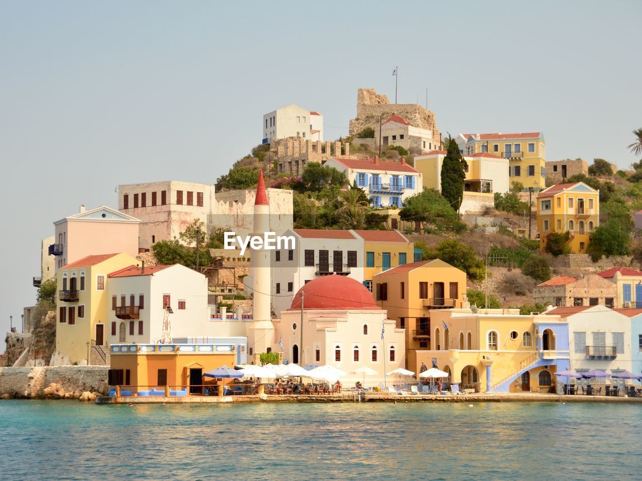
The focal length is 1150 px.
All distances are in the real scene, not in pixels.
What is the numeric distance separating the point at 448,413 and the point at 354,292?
1304 cm

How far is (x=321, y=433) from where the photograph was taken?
154ft

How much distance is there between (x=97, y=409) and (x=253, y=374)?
775 cm

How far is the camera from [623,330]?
2444 inches

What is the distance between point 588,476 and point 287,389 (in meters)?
23.5

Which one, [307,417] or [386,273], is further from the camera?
[386,273]

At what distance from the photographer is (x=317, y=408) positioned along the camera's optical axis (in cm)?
5616

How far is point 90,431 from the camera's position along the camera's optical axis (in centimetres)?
4814

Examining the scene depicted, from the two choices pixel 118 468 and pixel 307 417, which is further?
pixel 307 417

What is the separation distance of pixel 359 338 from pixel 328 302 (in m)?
2.73

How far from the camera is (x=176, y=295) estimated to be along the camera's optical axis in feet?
210

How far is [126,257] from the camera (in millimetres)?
67572

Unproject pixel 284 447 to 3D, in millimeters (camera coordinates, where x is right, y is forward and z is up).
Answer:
(-1379, 43650, -7857)

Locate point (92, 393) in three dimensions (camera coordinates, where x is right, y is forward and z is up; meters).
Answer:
(-12.24, 61.63, -8.21)

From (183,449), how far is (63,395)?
862 inches

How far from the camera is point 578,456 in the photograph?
4226 centimetres

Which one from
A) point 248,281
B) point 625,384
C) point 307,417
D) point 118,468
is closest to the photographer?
point 118,468

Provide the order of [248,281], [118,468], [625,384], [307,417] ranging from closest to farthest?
[118,468]
[307,417]
[625,384]
[248,281]

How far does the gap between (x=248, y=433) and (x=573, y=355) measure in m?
22.3

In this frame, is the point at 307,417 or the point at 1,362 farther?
the point at 1,362

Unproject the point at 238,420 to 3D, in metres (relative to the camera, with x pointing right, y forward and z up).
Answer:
(-3.64, 50.76, -7.96)

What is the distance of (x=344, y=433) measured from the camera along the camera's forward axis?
154 feet

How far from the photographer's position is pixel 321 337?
207 ft
